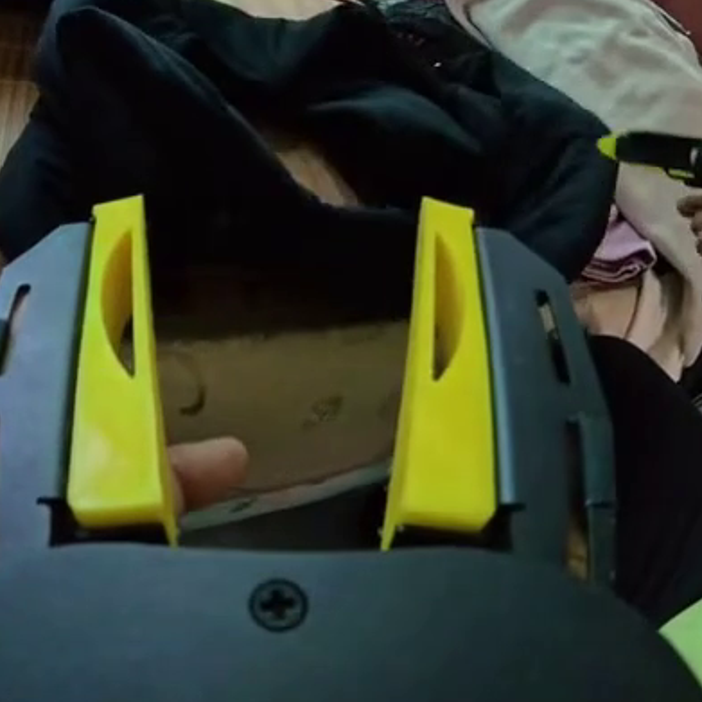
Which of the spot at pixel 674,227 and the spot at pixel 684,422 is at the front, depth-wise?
the spot at pixel 684,422
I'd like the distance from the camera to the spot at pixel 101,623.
2 inches
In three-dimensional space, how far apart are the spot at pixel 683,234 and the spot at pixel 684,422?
15 inches
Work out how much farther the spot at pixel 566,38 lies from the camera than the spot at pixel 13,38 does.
15 inches
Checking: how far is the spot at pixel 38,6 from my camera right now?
18 inches
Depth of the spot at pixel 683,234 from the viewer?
29 inches
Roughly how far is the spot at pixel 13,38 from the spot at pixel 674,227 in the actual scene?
40 inches
